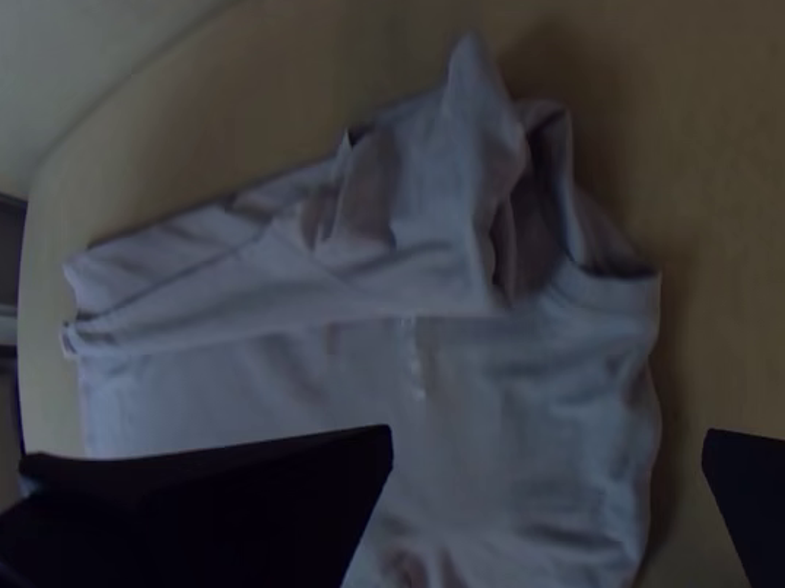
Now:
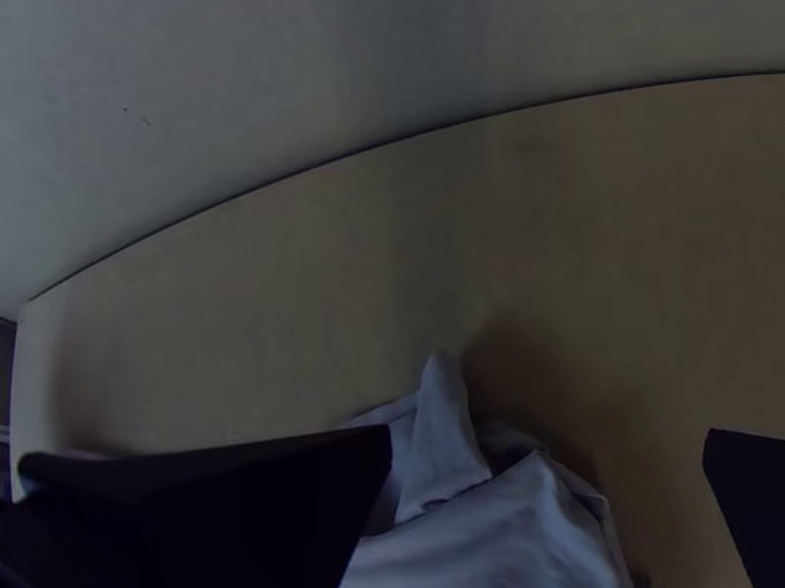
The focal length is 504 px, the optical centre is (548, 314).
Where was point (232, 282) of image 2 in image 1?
[256, 45]
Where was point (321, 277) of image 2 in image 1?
[342, 16]
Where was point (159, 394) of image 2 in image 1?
[176, 159]
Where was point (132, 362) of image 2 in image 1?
[150, 147]
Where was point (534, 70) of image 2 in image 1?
out of view
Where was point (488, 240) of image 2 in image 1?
out of view
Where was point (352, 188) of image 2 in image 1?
out of view
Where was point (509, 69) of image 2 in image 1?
out of view
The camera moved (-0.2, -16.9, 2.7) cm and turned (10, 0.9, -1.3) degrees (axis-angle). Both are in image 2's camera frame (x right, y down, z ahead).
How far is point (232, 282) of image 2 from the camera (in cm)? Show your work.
Same point in image 1: (256, 45)
Lens distortion: too large to triangulate
Depth ≈ 38.1 cm
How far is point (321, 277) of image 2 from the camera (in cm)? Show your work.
Same point in image 1: (342, 16)
Lens distortion: too large to triangulate
Depth ≈ 36.4 cm
